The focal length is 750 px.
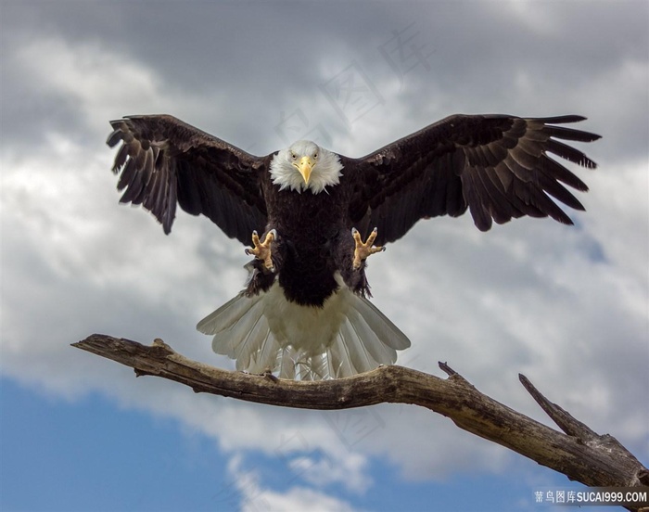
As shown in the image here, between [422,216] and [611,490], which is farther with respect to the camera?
[422,216]

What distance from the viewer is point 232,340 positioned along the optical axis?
6762mm

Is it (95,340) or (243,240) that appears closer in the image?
(95,340)

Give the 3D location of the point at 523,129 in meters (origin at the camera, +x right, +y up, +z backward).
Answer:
(1.86, 1.18, -7.04)

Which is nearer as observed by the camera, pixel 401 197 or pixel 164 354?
pixel 164 354

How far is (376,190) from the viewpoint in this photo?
703 cm

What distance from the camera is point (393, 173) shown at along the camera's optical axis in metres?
6.99

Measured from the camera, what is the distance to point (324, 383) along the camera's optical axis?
4.82 metres

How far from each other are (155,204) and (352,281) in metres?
2.29

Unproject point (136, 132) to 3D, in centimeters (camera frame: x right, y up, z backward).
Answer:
(-181, 119, -728)

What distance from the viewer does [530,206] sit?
718cm

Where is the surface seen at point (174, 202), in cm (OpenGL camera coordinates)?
(-141, 50, -708)

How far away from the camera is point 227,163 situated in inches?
275

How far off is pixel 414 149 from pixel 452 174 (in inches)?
20.9

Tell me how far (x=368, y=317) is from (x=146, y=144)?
8.96ft

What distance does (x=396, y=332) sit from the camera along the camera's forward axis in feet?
22.0

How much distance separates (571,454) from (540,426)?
279mm

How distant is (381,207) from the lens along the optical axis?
7133 mm

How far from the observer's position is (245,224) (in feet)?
24.0

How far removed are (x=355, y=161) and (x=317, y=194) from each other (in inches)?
22.5

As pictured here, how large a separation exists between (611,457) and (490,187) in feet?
9.37
